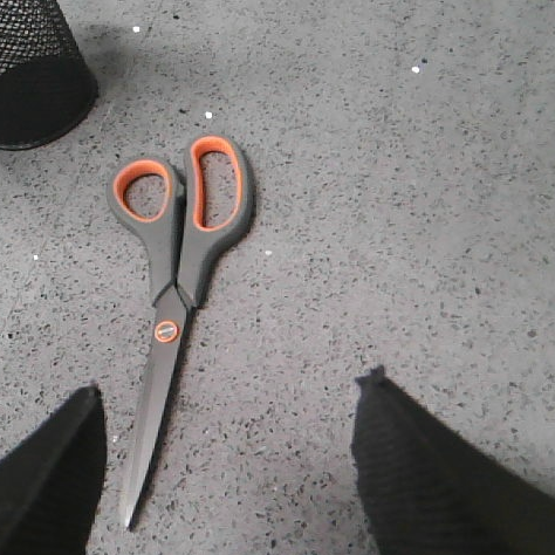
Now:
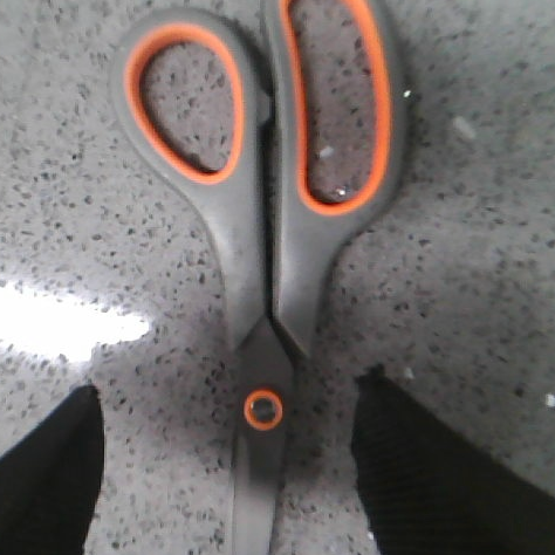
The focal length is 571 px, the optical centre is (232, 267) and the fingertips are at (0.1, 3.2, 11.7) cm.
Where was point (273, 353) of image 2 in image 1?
[174, 301]
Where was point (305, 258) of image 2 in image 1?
[195, 251]
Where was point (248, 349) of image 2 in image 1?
[160, 300]
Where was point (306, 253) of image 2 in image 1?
[195, 249]
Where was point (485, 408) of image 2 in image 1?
[305, 337]
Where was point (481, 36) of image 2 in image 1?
[295, 163]
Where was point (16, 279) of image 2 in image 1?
[42, 284]
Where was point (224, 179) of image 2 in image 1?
[156, 219]
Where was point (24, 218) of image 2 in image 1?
[53, 254]
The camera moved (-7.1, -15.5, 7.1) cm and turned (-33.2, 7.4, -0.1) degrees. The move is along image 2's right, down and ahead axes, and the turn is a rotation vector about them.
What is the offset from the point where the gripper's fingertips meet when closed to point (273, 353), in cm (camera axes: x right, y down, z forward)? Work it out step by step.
Match in image 1: (174, 301)
Lens distortion: small
With the camera's turn undone = (174, 301) rotated by (33.2, -7.4, 0.1) degrees = (81, -64)
Disparity in y = -64 - 353 = -417 px
Pixels from centre = -64 - 267 = -331 px
Depth = (focal length · move down - pixels from centre · move ahead) / disparity = (571 · (-15.5) - (-331) · 7.1) / (-417) = (-8850.5 - (-2350.1)) / (-417) = -6500.4 / (-417) = 15.6 cm
Right of the camera = (x - centre x) · depth / focal length = (273 - 232) · 15.6 / 571 = 1.1 cm
Down from the camera = (y - centre y) · depth / focal length = (353 - 267) · 15.6 / 571 = 2.3 cm
From the fingertips = (right, down, depth) - fingertips = (1.1, 2.3, 15.6) - (0.1, 3.2, 11.7) = (1.0, -0.9, 3.9) cm
If I closed now, would that point be between the fingertips? no
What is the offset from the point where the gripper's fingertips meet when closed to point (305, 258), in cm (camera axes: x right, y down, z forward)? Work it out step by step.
Match in image 1: (195, 251)
Lens distortion: small
With the camera's turn undone = (195, 251) rotated by (33.2, -7.4, 0.1) degrees = (101, -135)
Disparity in y = -135 - 258 = -393 px
Pixels from centre = -135 - 267 = -402 px
Depth = (focal length · move down - pixels from centre · move ahead) / disparity = (571 · (-15.5) - (-402) · 7.1) / (-393) = (-8850.5 - (-2854.2)) / (-393) = -5996.3 / (-393) = 15.3 cm
Right of the camera = (x - centre x) · depth / focal length = (305 - 232) · 15.3 / 571 = 2.0 cm
Down from the camera = (y - centre y) · depth / focal length = (258 - 267) · 15.3 / 571 = -0.2 cm
From the fingertips = (right, down, depth) - fingertips = (2.0, -0.2, 15.3) - (0.1, 3.2, 11.7) = (1.9, -3.4, 3.6) cm
If I closed now, would that point be between the fingertips? no
